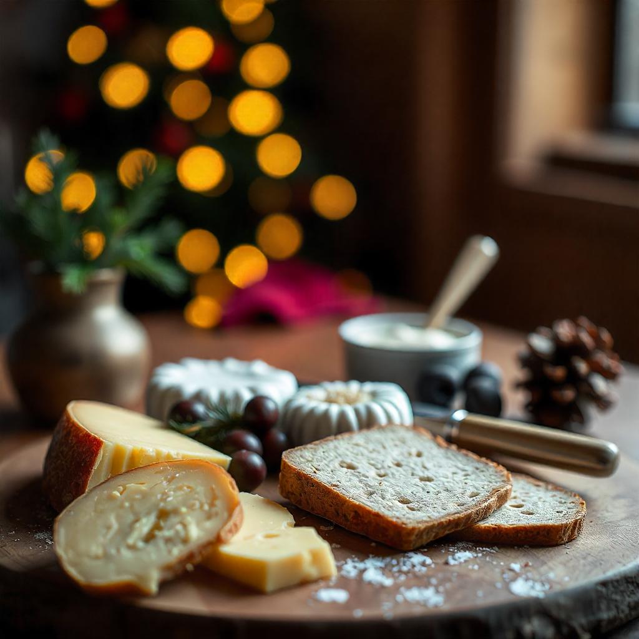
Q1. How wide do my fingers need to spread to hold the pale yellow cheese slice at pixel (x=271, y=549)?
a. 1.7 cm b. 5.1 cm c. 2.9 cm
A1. b

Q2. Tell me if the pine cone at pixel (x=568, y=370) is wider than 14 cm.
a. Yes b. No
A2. b

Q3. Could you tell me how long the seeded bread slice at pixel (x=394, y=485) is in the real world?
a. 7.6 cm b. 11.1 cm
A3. b

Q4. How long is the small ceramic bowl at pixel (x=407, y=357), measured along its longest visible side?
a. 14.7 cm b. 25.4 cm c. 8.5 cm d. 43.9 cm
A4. c

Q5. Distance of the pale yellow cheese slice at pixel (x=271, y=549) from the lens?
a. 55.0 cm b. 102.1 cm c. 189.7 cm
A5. a

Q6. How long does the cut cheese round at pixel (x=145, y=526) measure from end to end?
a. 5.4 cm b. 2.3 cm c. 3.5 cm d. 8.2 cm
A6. d

